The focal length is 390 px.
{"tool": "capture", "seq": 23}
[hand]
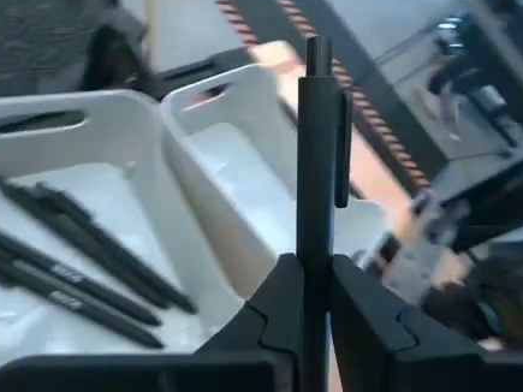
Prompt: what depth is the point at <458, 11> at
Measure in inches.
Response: 29.1 in

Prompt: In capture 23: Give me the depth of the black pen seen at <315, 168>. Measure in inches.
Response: 3.8 in

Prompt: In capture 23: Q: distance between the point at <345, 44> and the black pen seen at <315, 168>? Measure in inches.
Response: 103.5 in

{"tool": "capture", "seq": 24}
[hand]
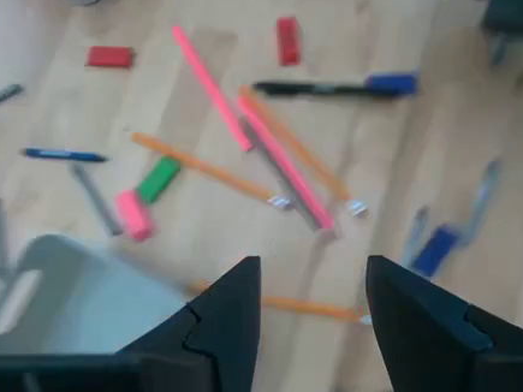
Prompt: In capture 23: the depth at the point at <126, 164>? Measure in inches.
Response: 12.2 in

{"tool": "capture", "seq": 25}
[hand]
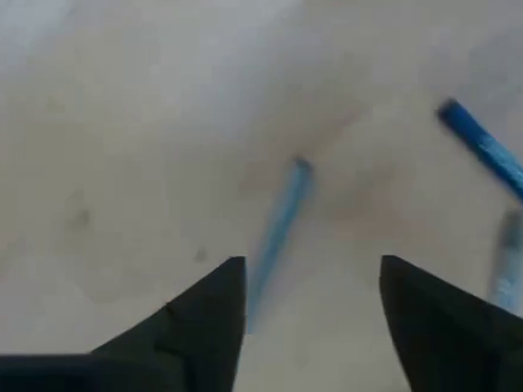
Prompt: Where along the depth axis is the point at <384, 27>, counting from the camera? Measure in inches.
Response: 5.5 in

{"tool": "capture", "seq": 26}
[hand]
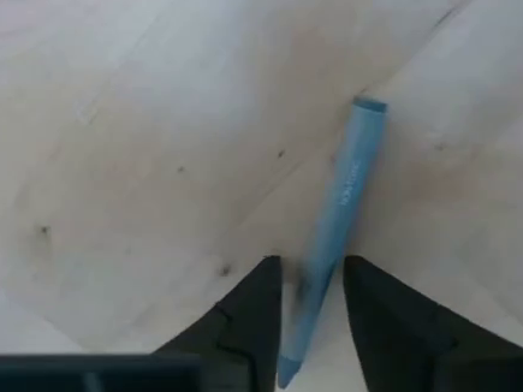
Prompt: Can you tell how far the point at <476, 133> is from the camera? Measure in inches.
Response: 3.2 in

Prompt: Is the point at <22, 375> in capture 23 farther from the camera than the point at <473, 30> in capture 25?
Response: no

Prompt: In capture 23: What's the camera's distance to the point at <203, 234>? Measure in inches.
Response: 11.3 in

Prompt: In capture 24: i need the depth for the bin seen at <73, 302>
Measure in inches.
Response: 14.7 in

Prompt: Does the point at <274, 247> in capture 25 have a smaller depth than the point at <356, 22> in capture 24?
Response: yes

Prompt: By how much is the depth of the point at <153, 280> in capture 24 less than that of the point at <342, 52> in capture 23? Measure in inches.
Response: 80.5 in

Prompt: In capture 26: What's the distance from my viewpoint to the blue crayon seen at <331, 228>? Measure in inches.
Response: 3.6 in

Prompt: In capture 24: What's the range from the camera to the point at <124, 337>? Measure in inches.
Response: 14.2 in

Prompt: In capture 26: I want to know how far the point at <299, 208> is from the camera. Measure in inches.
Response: 3.6 in

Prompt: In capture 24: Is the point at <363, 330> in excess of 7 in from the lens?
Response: yes

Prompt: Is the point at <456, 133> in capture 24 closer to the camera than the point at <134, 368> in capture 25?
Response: no

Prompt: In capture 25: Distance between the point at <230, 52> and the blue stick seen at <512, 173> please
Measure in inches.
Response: 4.7 in

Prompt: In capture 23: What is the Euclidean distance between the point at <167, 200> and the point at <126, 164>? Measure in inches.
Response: 2.0 in

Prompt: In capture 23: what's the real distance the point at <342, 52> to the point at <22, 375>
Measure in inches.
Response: 102.3 in

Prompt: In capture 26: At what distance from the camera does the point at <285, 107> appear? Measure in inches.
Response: 3.2 in

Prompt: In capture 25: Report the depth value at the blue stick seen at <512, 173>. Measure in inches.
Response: 5.8 in

